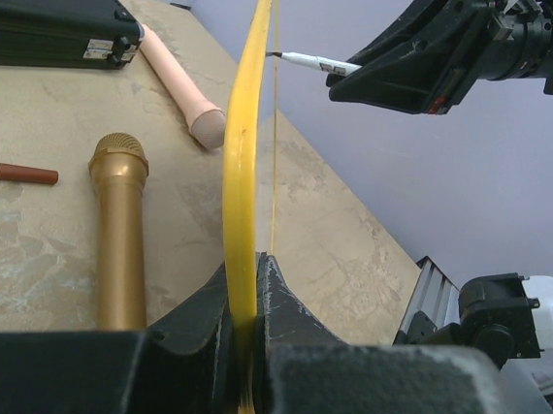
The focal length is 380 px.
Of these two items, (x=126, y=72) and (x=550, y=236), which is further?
(x=550, y=236)

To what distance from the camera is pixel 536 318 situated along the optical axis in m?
0.366

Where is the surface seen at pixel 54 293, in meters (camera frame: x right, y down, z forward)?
(-0.150, 0.058, 0.252)

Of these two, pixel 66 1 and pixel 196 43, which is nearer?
pixel 66 1

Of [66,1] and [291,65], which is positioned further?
[291,65]

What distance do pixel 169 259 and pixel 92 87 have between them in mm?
228

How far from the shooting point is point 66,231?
0.939 feet

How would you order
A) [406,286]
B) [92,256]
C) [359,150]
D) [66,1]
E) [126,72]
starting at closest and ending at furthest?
1. [92,256]
2. [66,1]
3. [126,72]
4. [406,286]
5. [359,150]

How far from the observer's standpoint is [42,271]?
0.255 metres

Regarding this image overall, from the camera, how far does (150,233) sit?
0.340m

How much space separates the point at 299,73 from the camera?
2.485 feet

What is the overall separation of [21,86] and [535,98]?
27.19 inches

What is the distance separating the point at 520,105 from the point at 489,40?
0.418 meters

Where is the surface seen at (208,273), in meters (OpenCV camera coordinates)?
(-0.064, 0.062, 0.353)

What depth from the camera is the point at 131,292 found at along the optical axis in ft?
0.847

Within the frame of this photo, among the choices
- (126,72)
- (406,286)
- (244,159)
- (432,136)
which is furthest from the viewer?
(432,136)

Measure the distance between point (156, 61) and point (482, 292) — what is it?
0.497 meters

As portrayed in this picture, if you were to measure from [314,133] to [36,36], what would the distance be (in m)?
0.516

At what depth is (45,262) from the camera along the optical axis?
10.28 inches

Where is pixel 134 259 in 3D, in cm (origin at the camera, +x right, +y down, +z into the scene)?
(-10.4, 3.8, 27.4)

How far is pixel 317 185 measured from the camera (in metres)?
0.635

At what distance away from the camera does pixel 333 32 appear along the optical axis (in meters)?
0.710

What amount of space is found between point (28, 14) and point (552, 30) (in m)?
0.439
